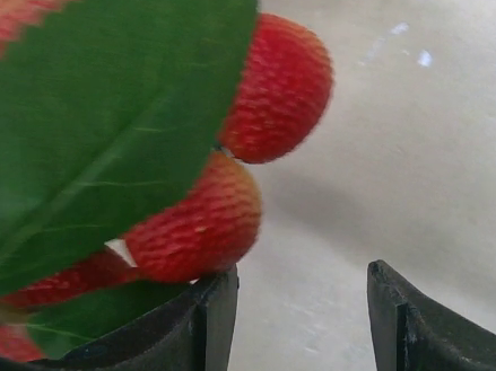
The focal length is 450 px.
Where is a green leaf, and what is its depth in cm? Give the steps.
Pixel: (86, 133)
Edges: (24, 32), (138, 221)
Size in the image = sqrt((138 - 24)**2 + (221 - 32)**2) = 221 px
True size ~ 4.0 cm
Depth = focal length * true size / size in the image = 450 * 4.0 / 221 = 8.1 cm
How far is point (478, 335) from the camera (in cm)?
8.5
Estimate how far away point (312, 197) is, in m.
0.25
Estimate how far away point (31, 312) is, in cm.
10.4
